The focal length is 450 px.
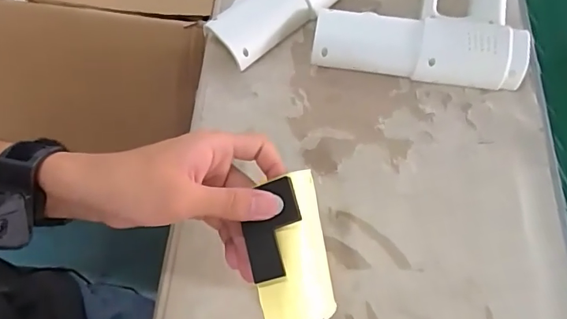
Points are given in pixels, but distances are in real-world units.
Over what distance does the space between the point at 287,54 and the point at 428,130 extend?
16.1 cm

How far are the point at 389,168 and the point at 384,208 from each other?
39mm

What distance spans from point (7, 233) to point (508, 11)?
510mm

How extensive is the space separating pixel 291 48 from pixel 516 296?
0.997ft

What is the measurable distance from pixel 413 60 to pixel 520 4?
0.170 m

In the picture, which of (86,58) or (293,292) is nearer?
(293,292)

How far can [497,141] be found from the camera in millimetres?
433

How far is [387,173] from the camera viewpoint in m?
0.427

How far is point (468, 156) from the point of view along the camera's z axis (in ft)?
1.406

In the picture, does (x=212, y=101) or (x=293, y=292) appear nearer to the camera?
(x=293, y=292)

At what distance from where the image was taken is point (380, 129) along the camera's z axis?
444 mm

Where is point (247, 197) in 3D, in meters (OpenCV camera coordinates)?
(-0.024, 0.024, 0.292)

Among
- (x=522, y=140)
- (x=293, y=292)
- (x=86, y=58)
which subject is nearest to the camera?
(x=293, y=292)

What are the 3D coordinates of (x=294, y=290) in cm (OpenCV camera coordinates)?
(0.6, 8.2, 29.2)

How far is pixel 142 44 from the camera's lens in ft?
1.641

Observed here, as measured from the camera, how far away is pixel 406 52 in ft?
1.464

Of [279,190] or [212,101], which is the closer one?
[279,190]

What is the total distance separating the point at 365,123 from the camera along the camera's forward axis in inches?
17.49

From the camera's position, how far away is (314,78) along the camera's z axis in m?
0.462

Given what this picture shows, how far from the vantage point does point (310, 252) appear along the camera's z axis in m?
0.308

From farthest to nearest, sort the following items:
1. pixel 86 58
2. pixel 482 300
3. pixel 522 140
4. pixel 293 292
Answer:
pixel 86 58 > pixel 522 140 > pixel 482 300 > pixel 293 292

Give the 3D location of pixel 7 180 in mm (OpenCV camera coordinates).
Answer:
(-188, 14, 292)

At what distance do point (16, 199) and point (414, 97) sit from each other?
36.2 cm
